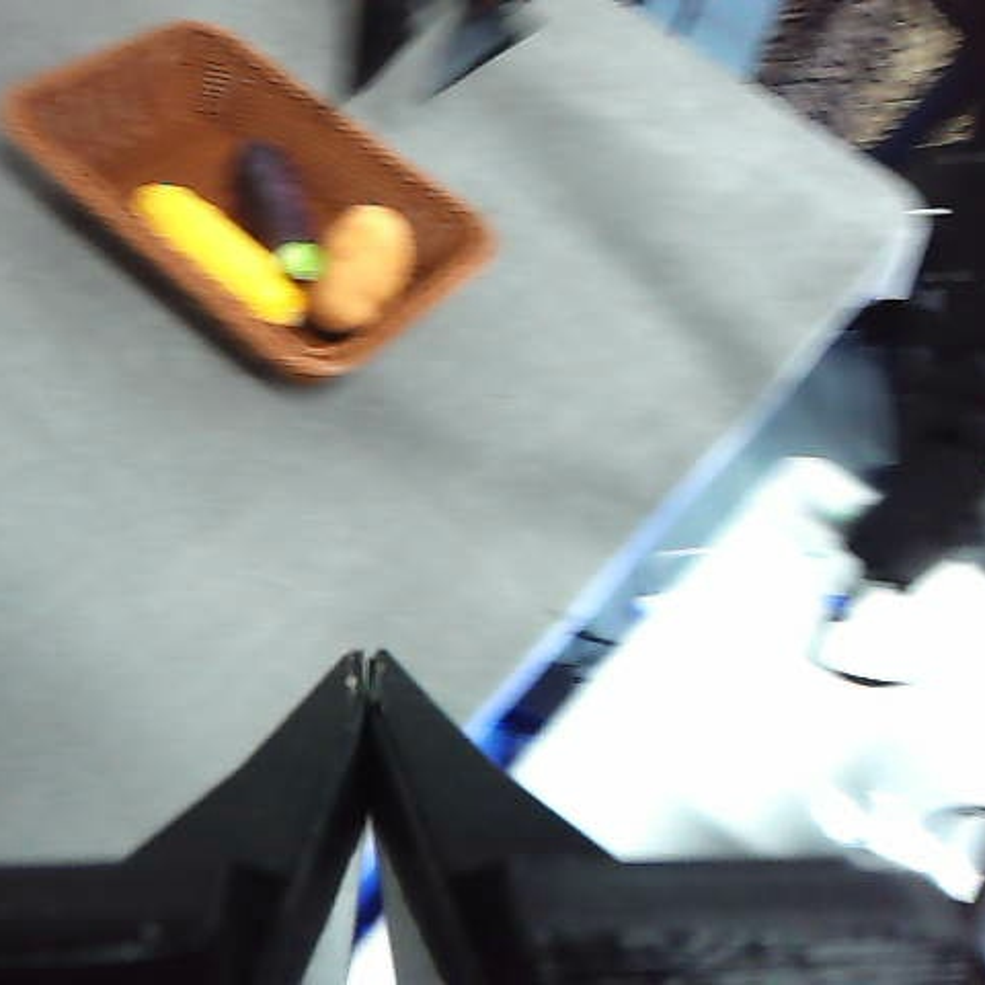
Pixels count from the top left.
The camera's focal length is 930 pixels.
- the basket len: 278 millimeters
